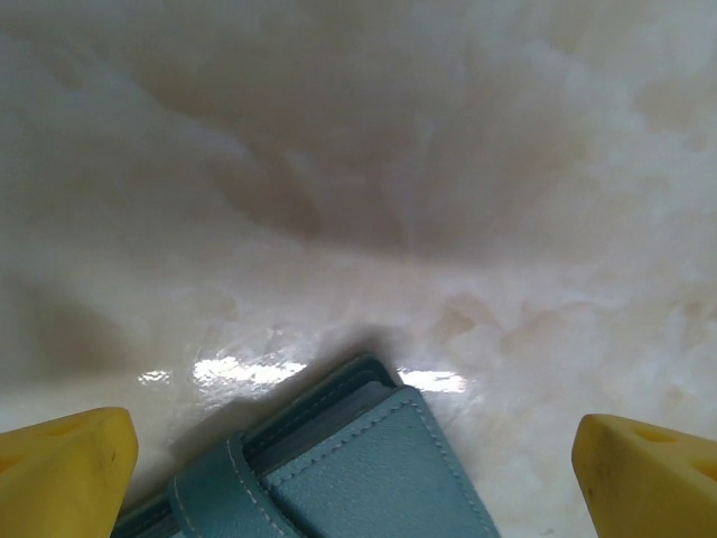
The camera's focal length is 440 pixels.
fingertips to the card holder @ [381, 476]: right by 7 millimeters; down by 28 millimeters; forward by 12 millimeters
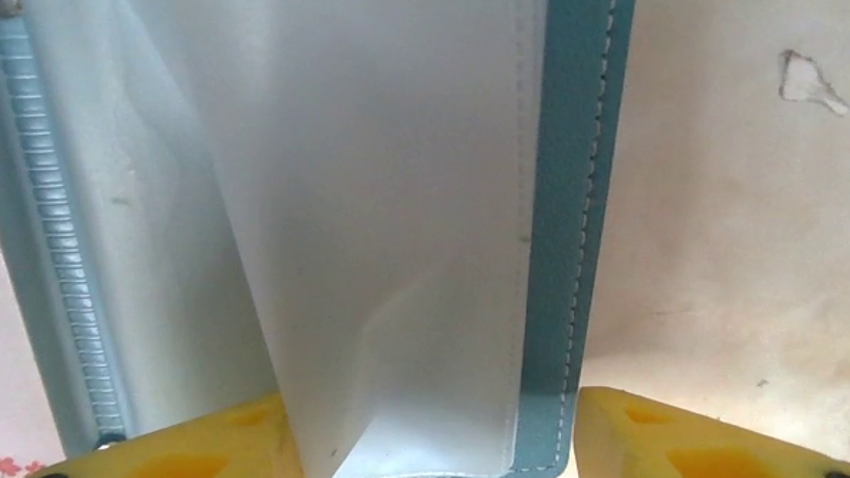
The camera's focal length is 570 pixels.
fingertips to the frosted translucent plastic sleeve @ [375, 182]: left by 11 millimeters; up by 39 millimeters; forward by 8 millimeters
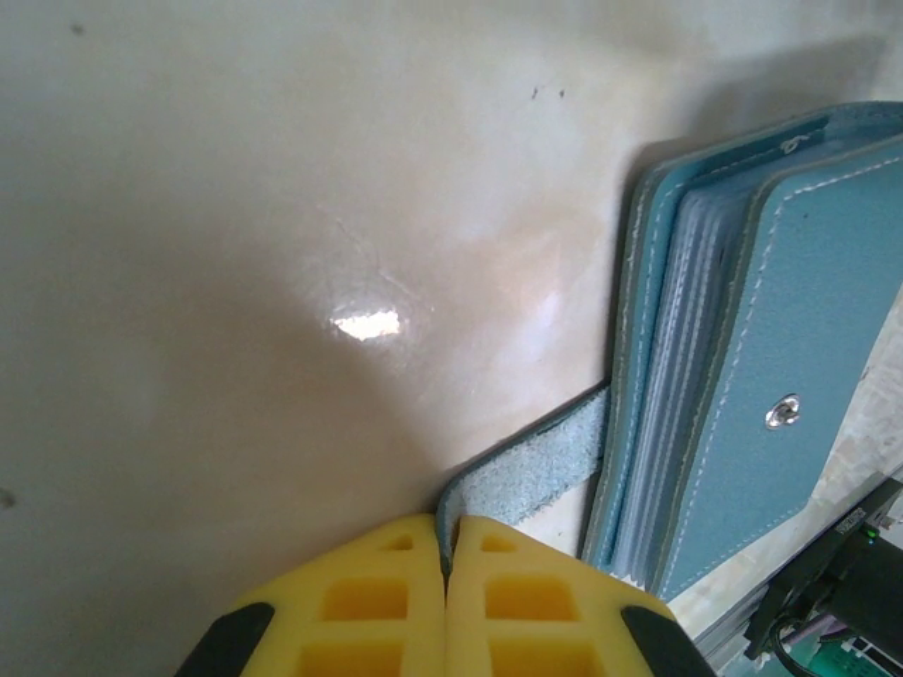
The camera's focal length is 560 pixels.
fingertips to the metal snap: right by 69 millimeters; up by 10 millimeters; forward by 27 millimeters
